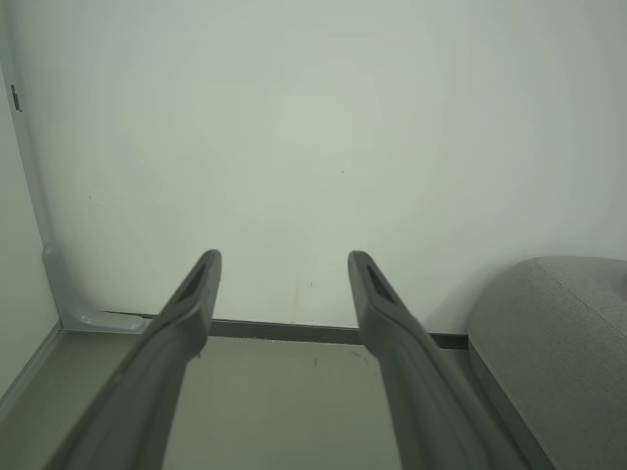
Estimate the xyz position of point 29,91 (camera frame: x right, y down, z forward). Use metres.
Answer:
(-0.458, -0.236, 0.463)

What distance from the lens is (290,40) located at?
48.7cm

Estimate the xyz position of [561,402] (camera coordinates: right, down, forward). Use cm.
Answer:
(39.5, 26.7, 50.5)

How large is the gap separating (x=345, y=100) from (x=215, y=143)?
0.231m

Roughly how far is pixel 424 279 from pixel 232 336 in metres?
0.477

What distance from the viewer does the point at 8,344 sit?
461 mm

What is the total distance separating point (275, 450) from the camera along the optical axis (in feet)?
1.785

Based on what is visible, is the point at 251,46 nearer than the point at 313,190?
Yes

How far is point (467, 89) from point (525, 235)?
0.352 metres

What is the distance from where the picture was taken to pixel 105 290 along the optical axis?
2.157 ft

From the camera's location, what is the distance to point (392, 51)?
1.678 ft

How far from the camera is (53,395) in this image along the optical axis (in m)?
0.532

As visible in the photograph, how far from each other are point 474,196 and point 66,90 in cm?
75.2

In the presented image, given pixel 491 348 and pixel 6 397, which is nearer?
pixel 6 397

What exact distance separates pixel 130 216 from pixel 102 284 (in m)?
0.196

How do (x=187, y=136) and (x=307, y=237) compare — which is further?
(x=307, y=237)

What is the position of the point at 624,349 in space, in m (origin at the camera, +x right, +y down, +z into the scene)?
(0.445, 0.164, 0.457)

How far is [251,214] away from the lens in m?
0.614

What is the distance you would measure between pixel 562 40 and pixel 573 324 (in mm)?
459

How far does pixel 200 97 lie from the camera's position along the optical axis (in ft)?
1.662

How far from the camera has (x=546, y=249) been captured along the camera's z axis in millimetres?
727
